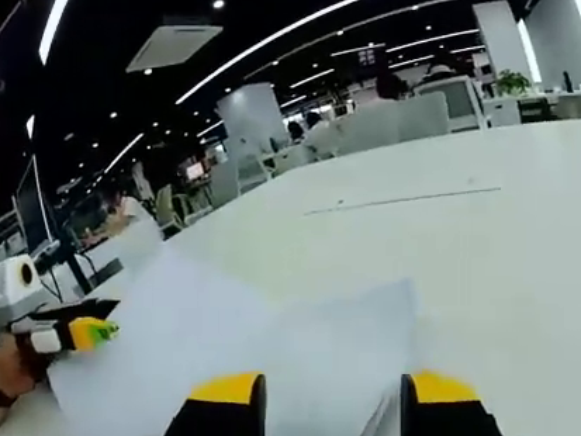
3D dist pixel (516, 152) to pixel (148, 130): 21 ft
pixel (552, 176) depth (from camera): 1 ft
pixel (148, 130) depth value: 18 ft
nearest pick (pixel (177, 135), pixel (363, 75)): Pixel (363, 75)
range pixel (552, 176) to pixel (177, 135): 20 ft
